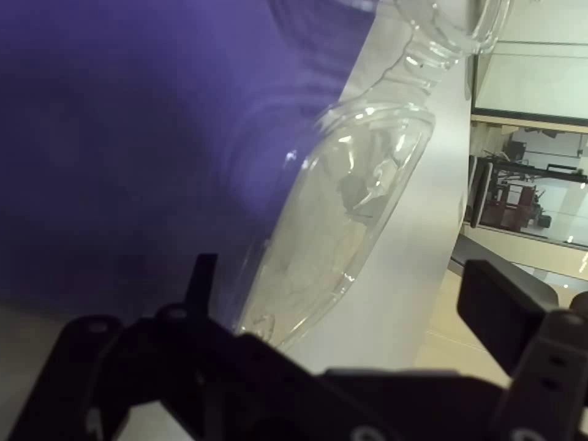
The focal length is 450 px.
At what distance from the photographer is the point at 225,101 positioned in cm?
16.3

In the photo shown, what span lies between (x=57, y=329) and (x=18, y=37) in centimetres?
7.7

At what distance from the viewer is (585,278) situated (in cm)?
618.8

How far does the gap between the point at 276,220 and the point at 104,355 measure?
133 mm

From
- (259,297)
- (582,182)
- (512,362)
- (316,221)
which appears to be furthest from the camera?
(582,182)

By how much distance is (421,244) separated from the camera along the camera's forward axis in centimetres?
57.8

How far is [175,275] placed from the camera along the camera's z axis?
6.45 inches

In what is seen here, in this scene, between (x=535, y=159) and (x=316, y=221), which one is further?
(x=535, y=159)

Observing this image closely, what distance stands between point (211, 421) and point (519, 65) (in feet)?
18.26

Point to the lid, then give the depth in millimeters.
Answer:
(329, 233), 287 millimeters

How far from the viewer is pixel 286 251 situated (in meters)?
0.24

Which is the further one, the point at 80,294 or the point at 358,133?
the point at 358,133

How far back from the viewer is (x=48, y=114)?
4.14 inches

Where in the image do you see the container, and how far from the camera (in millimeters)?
[451, 27], 408 millimeters

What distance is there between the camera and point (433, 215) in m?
0.60

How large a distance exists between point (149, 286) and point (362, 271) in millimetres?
250

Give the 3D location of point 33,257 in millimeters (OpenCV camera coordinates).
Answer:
(-67, 10, 111)

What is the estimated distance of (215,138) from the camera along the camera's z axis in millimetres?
164

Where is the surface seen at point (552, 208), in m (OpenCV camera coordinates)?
(3.231, -0.149, 5.947)
